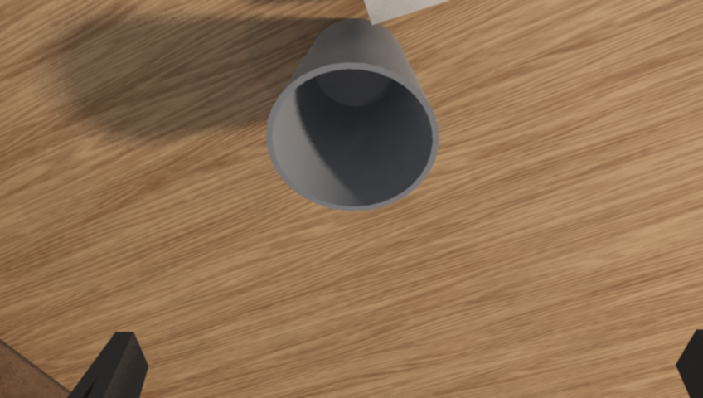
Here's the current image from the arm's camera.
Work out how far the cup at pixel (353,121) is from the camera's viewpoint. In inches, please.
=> 13.2 inches.
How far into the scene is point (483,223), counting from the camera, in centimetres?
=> 40.5 centimetres.
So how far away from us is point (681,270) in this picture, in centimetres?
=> 42.8 centimetres.
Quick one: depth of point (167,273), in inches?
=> 17.6 inches.
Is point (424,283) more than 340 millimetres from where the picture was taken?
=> Yes.
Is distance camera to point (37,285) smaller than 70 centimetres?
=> Yes.
